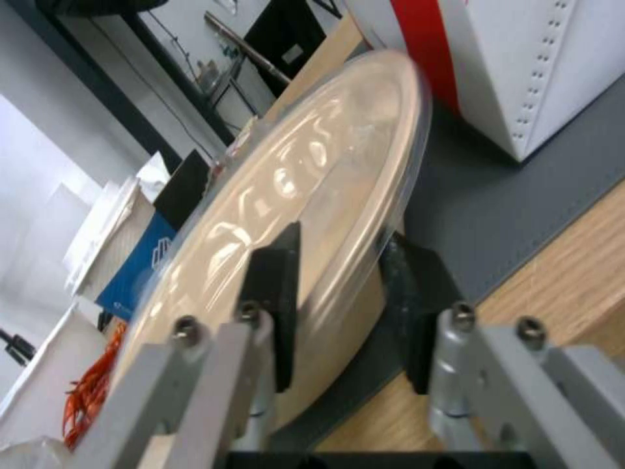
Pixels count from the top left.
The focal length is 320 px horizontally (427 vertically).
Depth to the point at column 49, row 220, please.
71.9 cm
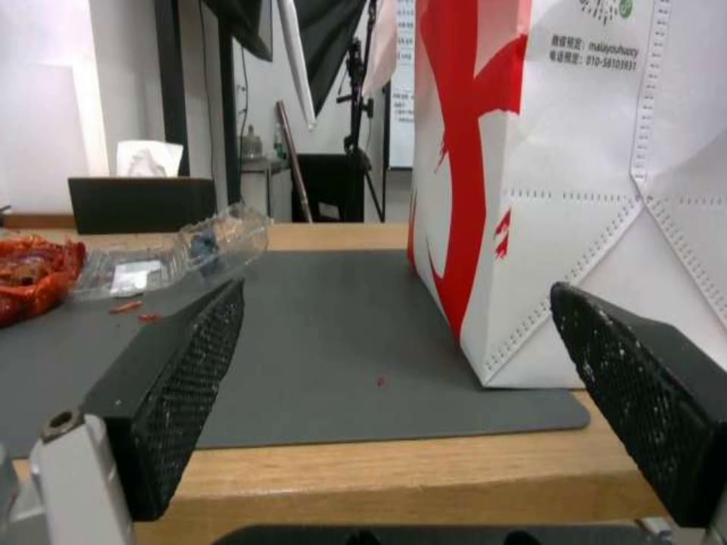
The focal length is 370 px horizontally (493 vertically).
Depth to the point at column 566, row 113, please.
21.0 cm
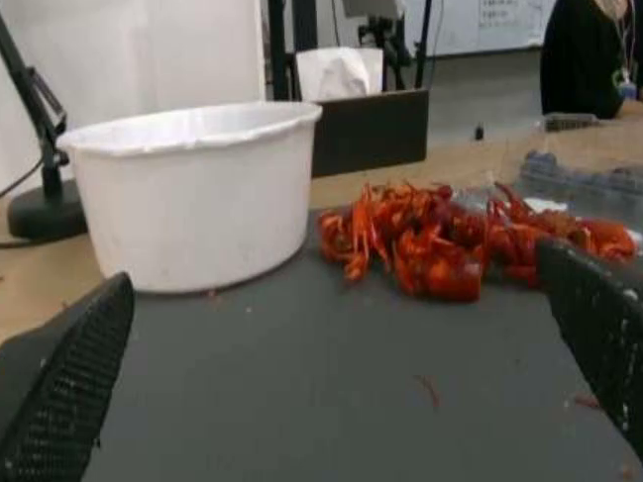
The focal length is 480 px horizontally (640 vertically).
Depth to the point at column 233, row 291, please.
36.2 cm
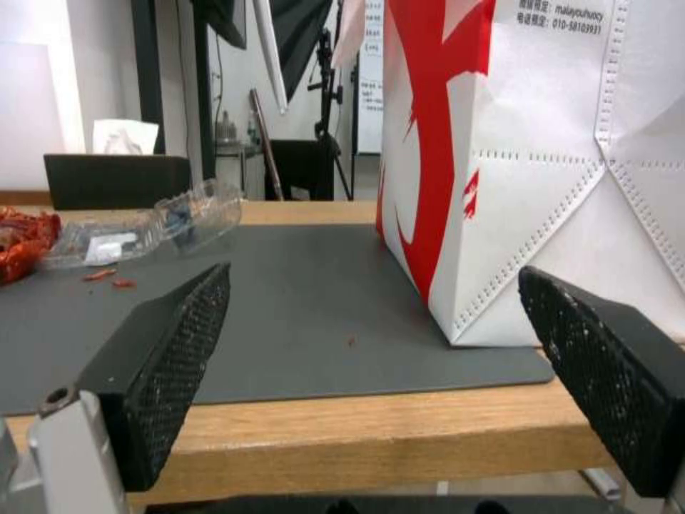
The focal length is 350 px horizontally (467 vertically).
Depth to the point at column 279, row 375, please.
20.4 cm
